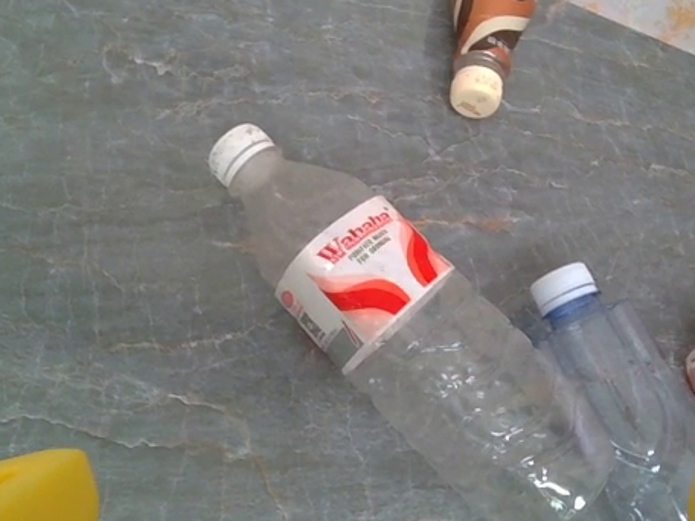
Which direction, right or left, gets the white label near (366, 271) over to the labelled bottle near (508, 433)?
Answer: Right.
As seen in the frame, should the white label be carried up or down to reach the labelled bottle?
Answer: Down.
